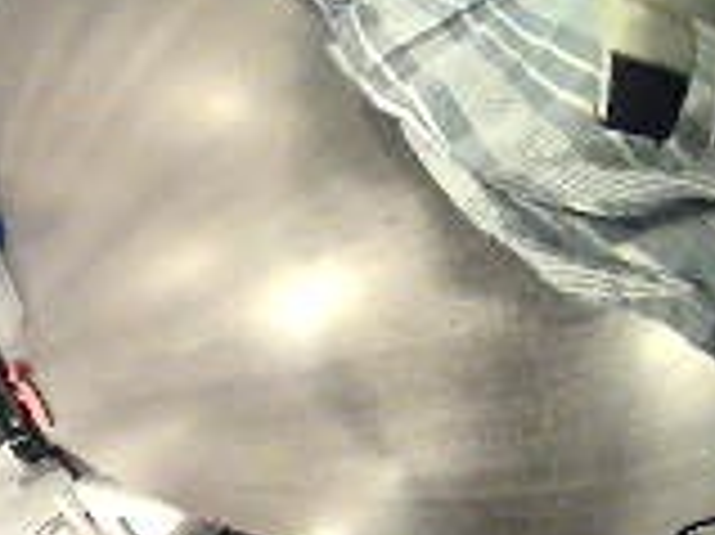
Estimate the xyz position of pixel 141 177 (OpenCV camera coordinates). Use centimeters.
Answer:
(-19.0, -8.9, 26.4)

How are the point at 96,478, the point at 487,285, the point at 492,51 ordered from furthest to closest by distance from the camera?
the point at 96,478, the point at 487,285, the point at 492,51

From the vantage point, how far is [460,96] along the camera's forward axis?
0.521ft

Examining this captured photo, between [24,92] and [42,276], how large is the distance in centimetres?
29.9

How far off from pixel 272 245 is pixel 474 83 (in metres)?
0.158

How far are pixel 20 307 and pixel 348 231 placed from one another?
691 millimetres

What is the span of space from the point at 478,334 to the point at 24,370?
95.5 cm

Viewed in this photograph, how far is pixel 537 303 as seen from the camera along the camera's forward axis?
0.600 ft

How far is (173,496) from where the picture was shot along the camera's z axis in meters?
0.385

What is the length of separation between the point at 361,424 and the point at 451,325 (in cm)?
10.4

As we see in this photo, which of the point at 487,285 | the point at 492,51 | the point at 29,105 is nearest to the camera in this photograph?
the point at 492,51

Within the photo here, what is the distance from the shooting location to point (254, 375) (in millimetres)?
265

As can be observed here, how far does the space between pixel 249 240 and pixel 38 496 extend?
16.321 ft

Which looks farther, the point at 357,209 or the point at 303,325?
the point at 303,325

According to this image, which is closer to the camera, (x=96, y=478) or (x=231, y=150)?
(x=231, y=150)

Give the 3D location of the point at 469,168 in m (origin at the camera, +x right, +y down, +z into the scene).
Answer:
(0.054, -0.047, 0.160)

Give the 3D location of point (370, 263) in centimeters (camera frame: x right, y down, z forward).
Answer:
(0.9, -0.3, 21.1)

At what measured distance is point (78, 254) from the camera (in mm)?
330

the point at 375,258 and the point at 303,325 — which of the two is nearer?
the point at 375,258

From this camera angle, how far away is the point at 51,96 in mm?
294

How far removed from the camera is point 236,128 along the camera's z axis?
0.223 metres

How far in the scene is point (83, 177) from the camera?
0.297 meters

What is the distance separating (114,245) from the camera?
0.976 ft
